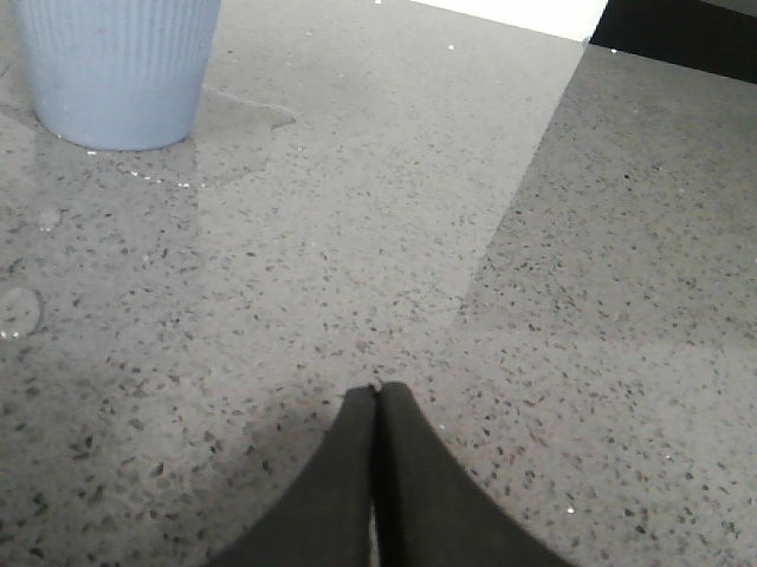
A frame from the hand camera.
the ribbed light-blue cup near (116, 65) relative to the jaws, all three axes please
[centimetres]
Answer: 8.6 to the left, then 6.7 up, then 10.5 forward
